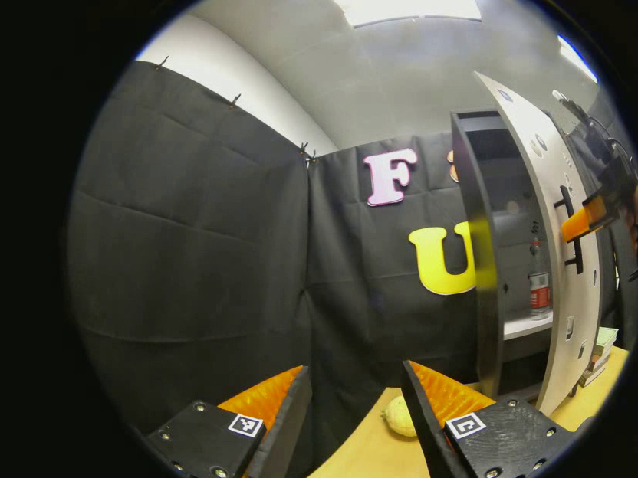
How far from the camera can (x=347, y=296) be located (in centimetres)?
104.5

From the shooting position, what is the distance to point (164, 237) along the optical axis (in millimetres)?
736

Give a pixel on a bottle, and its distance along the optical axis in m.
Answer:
(539,289), 0.430 m

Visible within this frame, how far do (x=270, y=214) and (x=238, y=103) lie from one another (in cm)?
86.2

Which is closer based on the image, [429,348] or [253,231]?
[429,348]

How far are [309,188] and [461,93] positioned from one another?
7.201ft

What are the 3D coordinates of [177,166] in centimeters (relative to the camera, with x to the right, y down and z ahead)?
(-58.0, -32.9, 82.2)

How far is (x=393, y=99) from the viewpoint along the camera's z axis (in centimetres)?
228.9

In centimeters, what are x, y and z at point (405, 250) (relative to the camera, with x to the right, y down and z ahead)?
(35.7, 5.5, 96.6)

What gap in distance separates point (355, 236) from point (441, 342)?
65.7 cm

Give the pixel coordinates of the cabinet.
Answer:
(480,261)

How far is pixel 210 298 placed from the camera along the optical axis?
816 mm

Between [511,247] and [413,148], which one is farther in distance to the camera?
[413,148]

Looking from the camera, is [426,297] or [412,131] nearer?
[426,297]

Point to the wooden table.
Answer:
[357, 476]

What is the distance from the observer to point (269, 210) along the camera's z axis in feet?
3.95

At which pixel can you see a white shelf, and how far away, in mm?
(526, 325), 376 mm

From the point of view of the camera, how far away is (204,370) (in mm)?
677

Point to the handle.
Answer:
[578, 253]

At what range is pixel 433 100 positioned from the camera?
2.12m

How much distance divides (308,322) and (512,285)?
0.91 metres

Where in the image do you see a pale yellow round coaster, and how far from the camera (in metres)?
(396, 416), 0.478 metres

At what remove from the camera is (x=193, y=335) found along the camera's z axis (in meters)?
0.71
